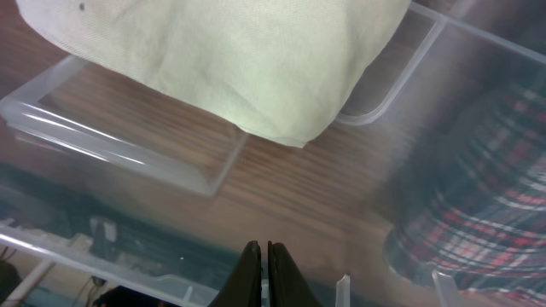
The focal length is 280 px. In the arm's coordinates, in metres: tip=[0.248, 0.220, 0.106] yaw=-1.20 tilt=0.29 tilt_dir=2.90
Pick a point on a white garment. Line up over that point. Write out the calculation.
White garment: pixel (262, 60)
Going straight down, the gripper lands at: (290, 148)
Gap right in the picture ≈ -0.013 m
Gap up in the picture ≈ 0.048 m
Picture right, in the arm's axes = (cos(yaw), sin(yaw)) = (cos(-1.20), sin(-1.20)) = (0.362, -0.932)
Picture up, in the arm's axes = (-sin(yaw), cos(yaw)) = (0.932, 0.362)
Move = gap right × picture right + gap up × picture up = -0.013 × (0.362, -0.932) + 0.048 × (0.932, 0.362) = (0.040, 0.029) m
Target = tip + move = (0.248, 0.220) + (0.040, 0.029) = (0.288, 0.249) m
Distance to move = √(0.040² + 0.029²) = 0.049 m
Already lined up (within 0.02 m)? 0.049 ≥ 0.02, so no
